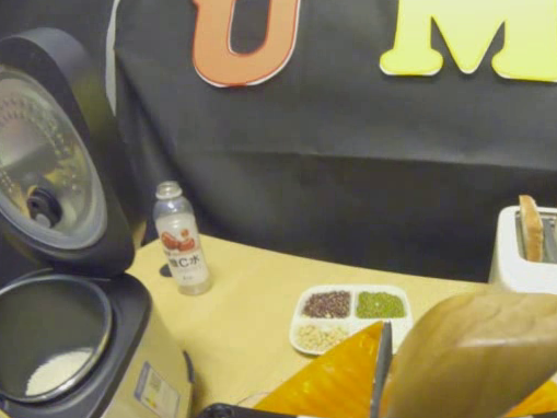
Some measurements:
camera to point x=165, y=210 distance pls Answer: about 0.499 m
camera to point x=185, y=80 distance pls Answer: about 0.731 m
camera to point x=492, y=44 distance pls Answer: about 0.458 m
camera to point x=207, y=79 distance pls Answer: about 0.716 m
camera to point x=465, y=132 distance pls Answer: about 0.521 m
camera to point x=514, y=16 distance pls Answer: about 0.419 m
